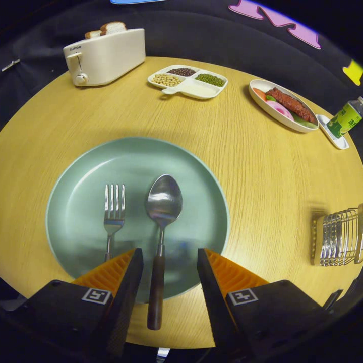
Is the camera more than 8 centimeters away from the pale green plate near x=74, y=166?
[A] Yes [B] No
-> [A]
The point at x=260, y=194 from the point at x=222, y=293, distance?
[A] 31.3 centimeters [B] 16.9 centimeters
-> [B]
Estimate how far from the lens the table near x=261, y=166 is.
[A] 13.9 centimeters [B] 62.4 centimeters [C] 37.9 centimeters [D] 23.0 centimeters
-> [D]
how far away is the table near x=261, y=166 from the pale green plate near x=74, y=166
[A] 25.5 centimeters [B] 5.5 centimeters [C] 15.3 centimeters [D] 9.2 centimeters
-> [A]
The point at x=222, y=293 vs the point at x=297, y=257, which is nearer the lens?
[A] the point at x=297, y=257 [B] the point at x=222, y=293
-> [B]
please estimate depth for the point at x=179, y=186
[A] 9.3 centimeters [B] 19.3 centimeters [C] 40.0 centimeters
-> [B]
